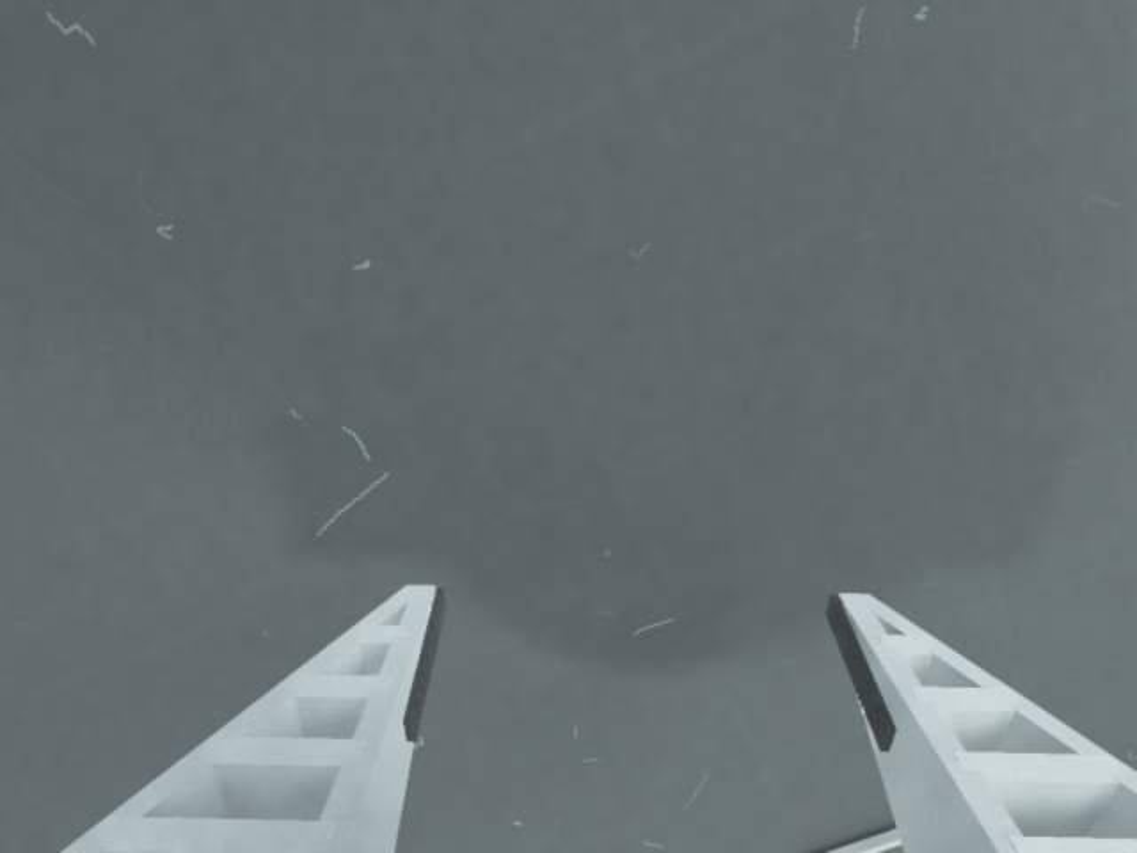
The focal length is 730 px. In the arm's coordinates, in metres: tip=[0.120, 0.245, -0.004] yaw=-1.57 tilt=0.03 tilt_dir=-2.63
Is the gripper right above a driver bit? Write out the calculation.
Driver bit: at (867, 841)
Where the gripper would land: (628, 523)
Gap right in the picture ≈ 0.065 m
Gap up in the picture ≈ -0.100 m
Picture right, in the arm's axes = (cos(yaw), sin(yaw)) = (cos(-1.57), sin(-1.57)) = (0.001, -1.000)
Picture up, in the arm's axes = (-sin(yaw), cos(yaw)) = (1.000, 0.001)
Move = gap right × picture right + gap up × picture up = 0.065 × (0.001, -1.000) + (-0.100) × (1.000, 0.001) = (-0.100, -0.065) m
Goal = tip + move = (0.120, 0.245) + (-0.100, -0.065) = (0.020, 0.180) m
Distance to move = √((-0.100)² + (-0.065)²) = 0.119 m
Lined up (within 0.02 m)? 0.119 ≥ 0.02, so no
